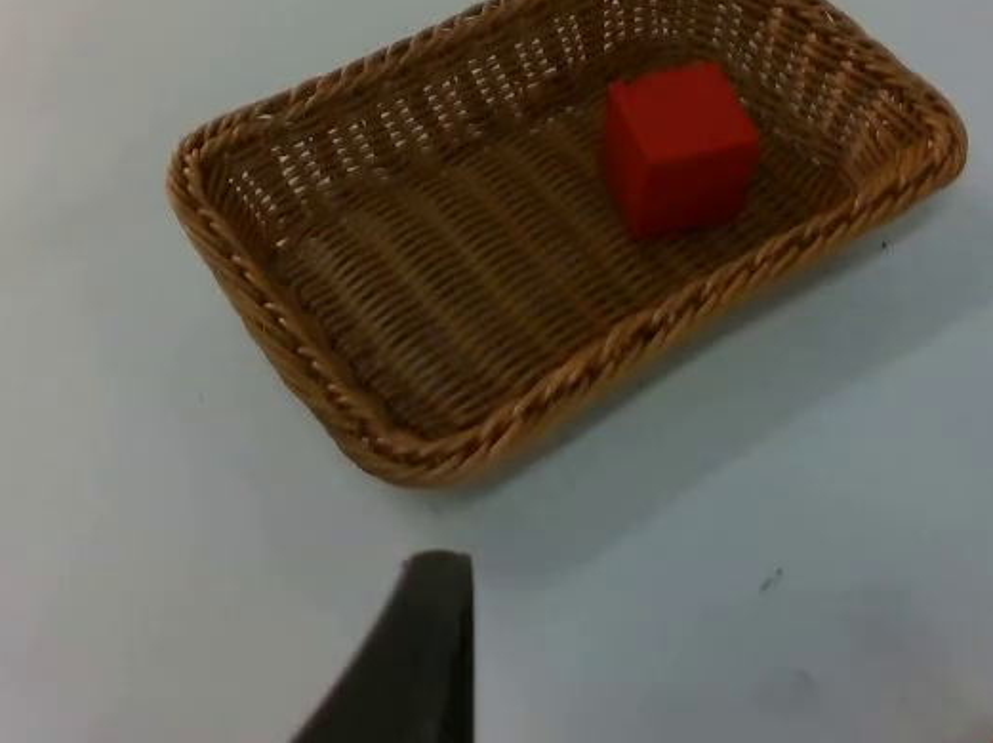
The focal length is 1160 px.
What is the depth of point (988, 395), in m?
0.479
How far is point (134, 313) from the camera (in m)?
0.498
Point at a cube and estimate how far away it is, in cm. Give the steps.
Position in the image: (683, 149)
Endpoints: (664, 71), (698, 227)
Size in the image = √((698 − 664)² + (227 − 71)²) = 160 px
Physical size ≈ 6.8 cm
Distance = focal length × physical size ÷ size in the image = 1160 × 6.8 ÷ 160 = 49.3 cm
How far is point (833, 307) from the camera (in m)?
0.504
